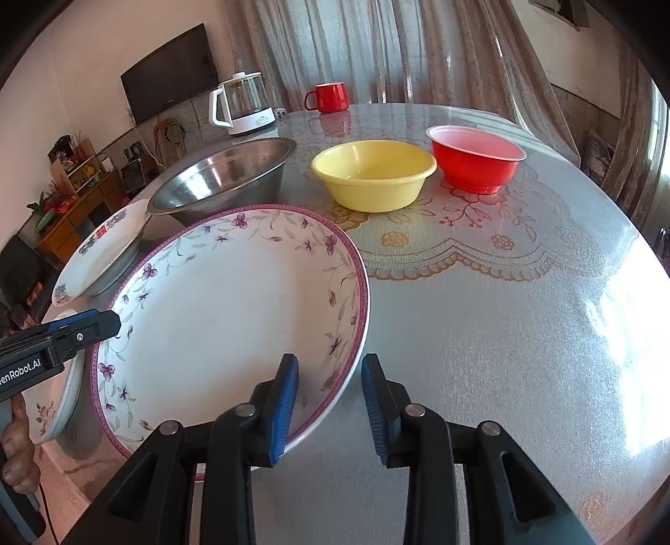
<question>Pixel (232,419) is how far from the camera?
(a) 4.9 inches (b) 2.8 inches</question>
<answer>(b)</answer>
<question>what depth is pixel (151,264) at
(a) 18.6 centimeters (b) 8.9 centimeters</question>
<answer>(a)</answer>
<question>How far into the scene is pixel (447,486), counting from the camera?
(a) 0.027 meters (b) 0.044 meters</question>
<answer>(b)</answer>
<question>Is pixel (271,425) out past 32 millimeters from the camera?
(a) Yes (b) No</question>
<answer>(a)</answer>
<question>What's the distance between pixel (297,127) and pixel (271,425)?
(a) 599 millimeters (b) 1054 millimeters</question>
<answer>(a)</answer>
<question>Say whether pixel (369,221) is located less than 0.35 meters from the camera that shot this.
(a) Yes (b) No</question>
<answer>(a)</answer>
